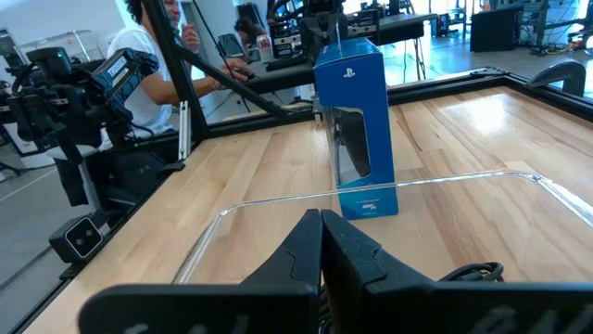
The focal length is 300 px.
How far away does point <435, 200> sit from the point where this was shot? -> Roughly 36.1 centimetres
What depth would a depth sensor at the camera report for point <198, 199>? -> Roughly 49.4 centimetres
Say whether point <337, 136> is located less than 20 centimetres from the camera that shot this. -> No
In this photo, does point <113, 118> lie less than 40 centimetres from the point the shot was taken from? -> No
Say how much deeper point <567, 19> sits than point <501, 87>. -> Roughly 293.9 centimetres
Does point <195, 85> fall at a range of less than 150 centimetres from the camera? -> Yes
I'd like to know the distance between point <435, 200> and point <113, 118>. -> Roughly 75.4 centimetres
